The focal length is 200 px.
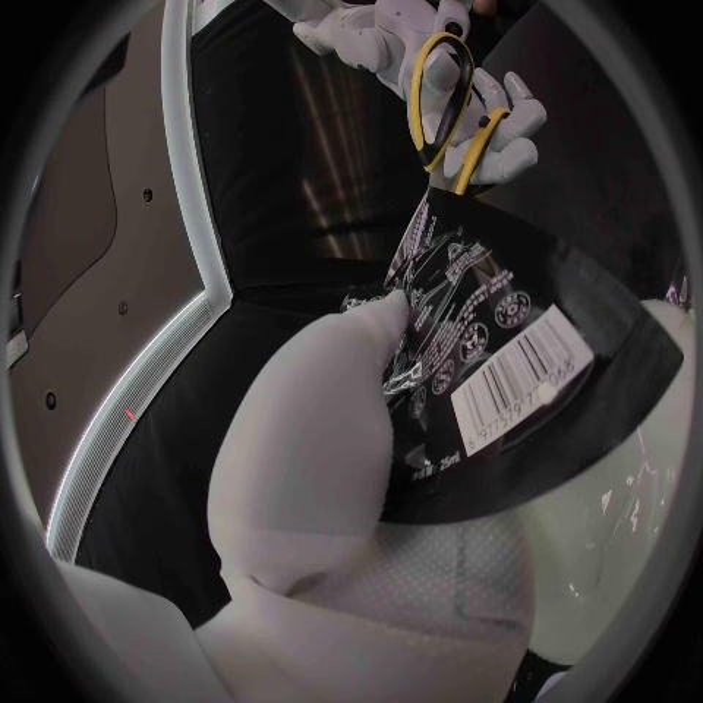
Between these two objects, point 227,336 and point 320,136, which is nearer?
point 320,136

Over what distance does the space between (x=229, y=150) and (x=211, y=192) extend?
29.5cm

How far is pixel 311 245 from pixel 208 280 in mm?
818

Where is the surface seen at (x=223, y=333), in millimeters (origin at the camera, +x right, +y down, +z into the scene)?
(-900, -89, 1211)

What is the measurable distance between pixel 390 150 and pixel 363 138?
131 millimetres

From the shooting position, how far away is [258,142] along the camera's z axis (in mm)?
803

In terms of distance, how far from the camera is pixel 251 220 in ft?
3.537

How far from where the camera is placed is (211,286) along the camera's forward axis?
1238 mm

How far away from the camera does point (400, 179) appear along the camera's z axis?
0.798 m

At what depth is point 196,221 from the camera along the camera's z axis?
100.3 centimetres

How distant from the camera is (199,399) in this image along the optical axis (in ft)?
2.788

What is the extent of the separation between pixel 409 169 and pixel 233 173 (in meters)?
1.018

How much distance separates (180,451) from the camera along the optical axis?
25.67 inches

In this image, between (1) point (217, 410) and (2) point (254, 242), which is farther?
(2) point (254, 242)

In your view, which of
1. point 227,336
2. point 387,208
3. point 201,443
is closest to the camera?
point 201,443

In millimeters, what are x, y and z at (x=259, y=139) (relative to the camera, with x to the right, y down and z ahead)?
(-509, -910, 794)

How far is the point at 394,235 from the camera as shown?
958 mm
